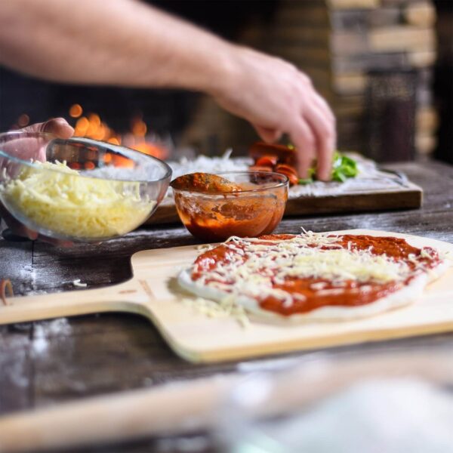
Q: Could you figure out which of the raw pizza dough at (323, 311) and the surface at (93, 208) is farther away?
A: The surface at (93, 208).
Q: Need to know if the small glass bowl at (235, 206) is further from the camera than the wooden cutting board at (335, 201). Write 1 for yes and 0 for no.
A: 0
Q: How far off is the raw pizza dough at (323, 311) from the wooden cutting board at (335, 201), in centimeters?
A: About 42.0 cm.
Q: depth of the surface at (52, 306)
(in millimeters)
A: About 910 mm.
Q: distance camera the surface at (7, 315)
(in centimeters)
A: About 90.1 cm.
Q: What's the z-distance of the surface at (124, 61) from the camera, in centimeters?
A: About 101.3 cm.
